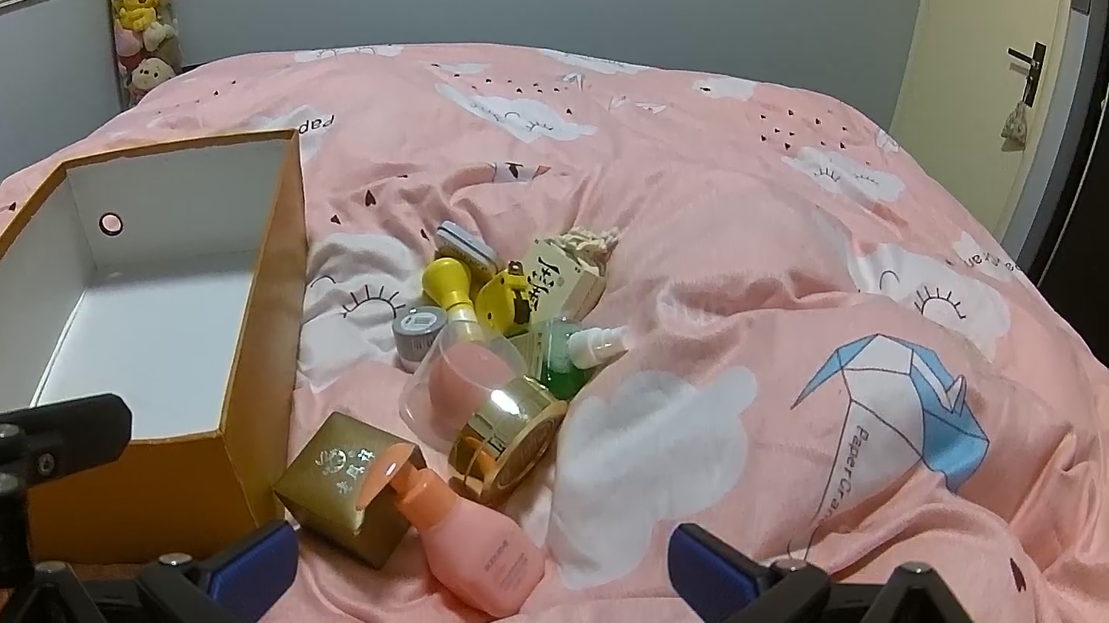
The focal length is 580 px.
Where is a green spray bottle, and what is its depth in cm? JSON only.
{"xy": [572, 357], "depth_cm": 34.1}
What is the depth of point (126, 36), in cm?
152.0
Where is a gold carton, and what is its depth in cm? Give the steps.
Location: (349, 480)
Edge pixels: (322, 537), (388, 432)
Size in pixels = √((388 − 322)² + (537 − 432)²) = 124 px
Real size ≈ 6.4 cm
Depth = focal length × real size / size in pixels = 580 × 6.4 / 124 = 29.9 cm
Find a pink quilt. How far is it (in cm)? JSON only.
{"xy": [764, 257], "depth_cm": 31.1}
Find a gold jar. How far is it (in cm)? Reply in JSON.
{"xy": [510, 445], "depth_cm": 30.3}
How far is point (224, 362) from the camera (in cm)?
38.1
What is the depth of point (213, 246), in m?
0.45
